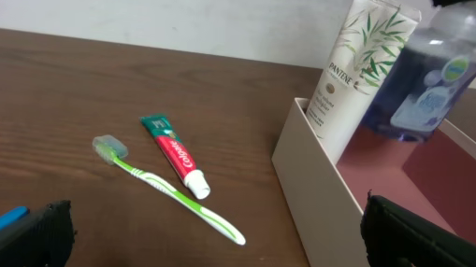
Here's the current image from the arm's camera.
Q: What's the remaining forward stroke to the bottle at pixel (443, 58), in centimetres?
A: 16.9 centimetres
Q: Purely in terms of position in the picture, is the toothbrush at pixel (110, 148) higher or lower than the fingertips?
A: Higher
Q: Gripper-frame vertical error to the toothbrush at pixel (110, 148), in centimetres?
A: 11.2 centimetres down
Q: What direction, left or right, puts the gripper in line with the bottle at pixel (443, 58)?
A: Right
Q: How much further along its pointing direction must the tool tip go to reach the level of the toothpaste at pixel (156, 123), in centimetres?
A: 25.6 centimetres
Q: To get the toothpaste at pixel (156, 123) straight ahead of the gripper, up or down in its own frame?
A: Down
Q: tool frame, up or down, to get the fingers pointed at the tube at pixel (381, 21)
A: Up
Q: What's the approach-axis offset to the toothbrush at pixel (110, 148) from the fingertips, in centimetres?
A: 20.0 centimetres
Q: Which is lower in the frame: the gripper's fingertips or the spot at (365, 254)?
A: The spot at (365, 254)
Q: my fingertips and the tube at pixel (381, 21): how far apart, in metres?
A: 0.219 metres
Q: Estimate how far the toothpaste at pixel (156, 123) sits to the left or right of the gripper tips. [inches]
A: 2.7 inches to the left
